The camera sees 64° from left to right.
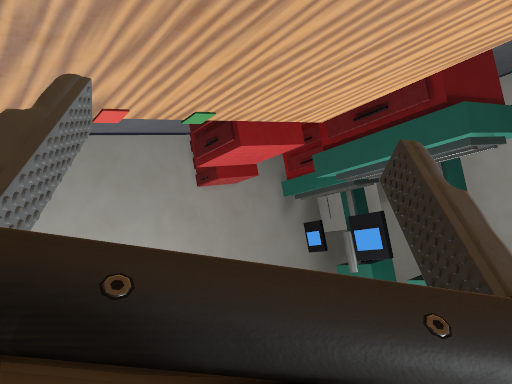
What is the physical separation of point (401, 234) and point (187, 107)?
553.7 cm

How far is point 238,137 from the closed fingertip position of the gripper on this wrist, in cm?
266.0

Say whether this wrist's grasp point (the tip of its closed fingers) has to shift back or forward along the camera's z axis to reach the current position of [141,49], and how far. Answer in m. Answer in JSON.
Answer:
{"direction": "forward", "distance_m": 0.712}

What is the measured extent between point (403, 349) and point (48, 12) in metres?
0.788

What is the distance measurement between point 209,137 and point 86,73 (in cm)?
212.2

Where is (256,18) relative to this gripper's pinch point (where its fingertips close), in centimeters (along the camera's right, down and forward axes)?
(0.4, -32.6, 66.9)

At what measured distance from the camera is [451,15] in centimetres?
96.7

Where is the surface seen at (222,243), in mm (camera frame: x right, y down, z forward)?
(-410, 631, 5015)

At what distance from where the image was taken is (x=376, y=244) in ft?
10.157

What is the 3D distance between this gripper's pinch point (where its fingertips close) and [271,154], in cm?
317.4

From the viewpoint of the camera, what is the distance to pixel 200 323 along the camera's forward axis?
0.057m

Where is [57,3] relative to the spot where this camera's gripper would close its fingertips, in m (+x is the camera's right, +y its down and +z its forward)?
(-0.317, -0.282, 0.509)

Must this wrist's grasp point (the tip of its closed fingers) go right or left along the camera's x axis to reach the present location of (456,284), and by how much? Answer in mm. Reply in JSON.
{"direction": "right", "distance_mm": 55}

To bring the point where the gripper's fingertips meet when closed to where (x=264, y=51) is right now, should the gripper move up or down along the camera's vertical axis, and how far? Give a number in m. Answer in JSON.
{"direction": "up", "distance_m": 0.315}

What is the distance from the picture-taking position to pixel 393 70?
1291 mm

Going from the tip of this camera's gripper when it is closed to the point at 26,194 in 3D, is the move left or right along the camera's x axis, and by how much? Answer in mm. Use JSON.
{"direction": "left", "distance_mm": 52}

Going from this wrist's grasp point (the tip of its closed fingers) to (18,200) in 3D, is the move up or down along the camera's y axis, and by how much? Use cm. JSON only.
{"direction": "down", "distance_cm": 2.4}

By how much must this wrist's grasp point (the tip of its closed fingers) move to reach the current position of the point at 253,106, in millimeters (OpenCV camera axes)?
(-6, -272, 1256)

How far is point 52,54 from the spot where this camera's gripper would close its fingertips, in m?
0.820

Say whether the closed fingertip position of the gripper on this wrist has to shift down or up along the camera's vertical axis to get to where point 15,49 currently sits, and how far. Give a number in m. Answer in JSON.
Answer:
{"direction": "up", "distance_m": 0.248}
